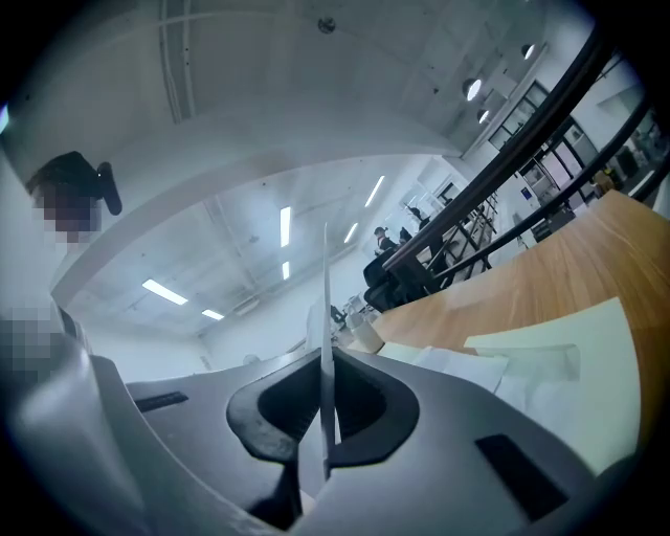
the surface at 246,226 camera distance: 3.0 m
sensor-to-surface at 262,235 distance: 3.5 m
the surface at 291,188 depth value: 3.1 m
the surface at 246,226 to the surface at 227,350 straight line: 4.1 m
